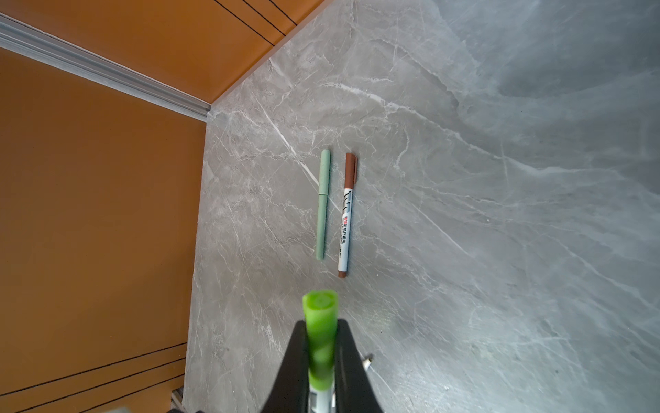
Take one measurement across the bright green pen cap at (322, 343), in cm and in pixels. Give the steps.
True size ~ 3.8 cm
Edge pixels: (319, 290), (325, 389)
Size in the image = sqrt((325 - 319)**2 + (389 - 290)**2) = 99 px
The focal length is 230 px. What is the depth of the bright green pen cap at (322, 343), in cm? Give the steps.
Distance from the camera = focal length * true size / size in the image = 230 * 3.8 / 99 = 8.8 cm
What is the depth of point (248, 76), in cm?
51.5
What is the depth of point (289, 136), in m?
0.388
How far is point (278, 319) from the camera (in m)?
0.352
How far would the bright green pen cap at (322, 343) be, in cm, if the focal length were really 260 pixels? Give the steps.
Distance from the camera = focal length * true size / size in the image = 260 * 3.8 / 99 = 10.0 cm
